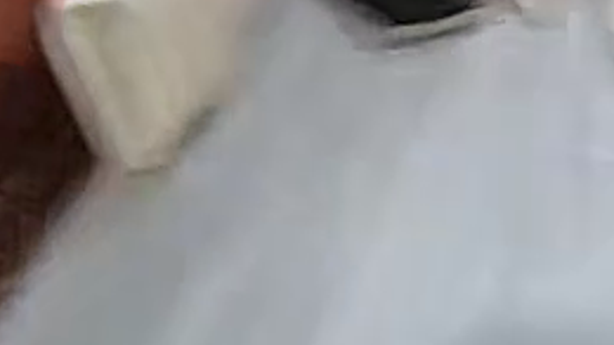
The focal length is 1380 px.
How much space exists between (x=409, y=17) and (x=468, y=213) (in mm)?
203

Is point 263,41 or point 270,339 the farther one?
point 263,41

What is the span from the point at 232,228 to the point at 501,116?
0.181m

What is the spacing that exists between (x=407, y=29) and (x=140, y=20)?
22.8 cm

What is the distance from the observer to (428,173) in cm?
72.8

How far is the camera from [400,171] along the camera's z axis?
0.728 meters

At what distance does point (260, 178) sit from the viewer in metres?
0.710

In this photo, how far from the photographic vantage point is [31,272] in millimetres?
640

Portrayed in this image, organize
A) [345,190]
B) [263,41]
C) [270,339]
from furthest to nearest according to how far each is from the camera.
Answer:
1. [263,41]
2. [345,190]
3. [270,339]

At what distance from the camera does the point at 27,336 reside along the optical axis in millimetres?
609

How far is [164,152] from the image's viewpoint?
2.311ft

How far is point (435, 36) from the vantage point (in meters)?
0.850

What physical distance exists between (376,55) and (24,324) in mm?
296

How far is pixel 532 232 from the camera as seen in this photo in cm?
70.2

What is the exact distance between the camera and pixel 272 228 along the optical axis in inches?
26.78

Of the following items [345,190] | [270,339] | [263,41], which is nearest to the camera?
[270,339]

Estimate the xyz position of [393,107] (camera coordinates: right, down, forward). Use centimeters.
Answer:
(4.8, -3.6, 77.1)

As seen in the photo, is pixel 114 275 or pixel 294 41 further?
pixel 294 41

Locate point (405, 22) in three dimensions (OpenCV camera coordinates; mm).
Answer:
(62, -95, 864)

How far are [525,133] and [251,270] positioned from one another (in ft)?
0.626

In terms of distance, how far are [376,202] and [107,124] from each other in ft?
0.463

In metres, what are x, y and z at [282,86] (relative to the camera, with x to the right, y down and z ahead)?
(-0.014, -0.049, 0.779)

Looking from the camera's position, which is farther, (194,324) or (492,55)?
(492,55)
